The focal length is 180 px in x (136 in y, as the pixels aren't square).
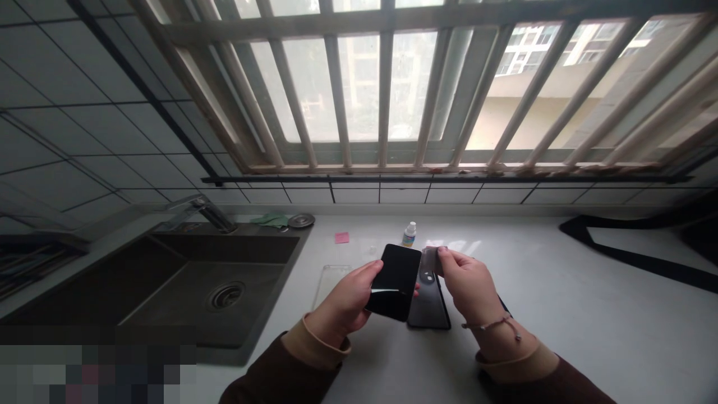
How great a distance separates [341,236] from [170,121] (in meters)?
0.58

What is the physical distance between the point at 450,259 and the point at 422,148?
360 millimetres

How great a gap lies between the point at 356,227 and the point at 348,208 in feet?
0.31

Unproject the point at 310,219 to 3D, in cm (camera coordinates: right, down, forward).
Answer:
(-18.3, 7.4, 60.9)

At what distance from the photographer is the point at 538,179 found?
19.77 inches

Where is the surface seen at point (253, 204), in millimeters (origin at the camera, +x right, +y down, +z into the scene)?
(-381, 7, 619)

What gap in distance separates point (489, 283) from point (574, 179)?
50.4 cm

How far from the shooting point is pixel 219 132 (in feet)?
1.48

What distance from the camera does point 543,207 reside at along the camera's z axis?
56.4 cm

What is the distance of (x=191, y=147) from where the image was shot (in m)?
0.48

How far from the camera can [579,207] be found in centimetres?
55.1

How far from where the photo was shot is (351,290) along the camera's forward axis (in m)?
0.26

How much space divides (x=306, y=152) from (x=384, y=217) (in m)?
0.36

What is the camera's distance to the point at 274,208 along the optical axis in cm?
62.4

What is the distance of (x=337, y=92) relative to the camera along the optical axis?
0.39 meters

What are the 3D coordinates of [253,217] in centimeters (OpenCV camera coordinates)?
(-37.5, 6.5, 61.0)

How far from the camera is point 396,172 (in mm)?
519

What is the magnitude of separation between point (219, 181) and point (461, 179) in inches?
28.63
